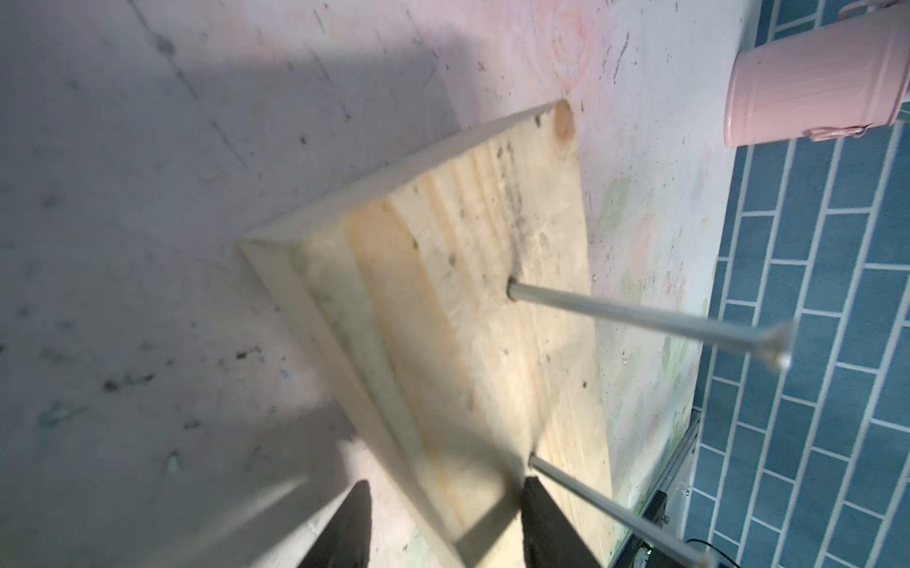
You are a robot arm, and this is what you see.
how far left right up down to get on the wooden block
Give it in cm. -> right: 0.3 centimeters and up: 4.5 centimeters
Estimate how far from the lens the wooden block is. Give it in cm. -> about 6.9 centimeters
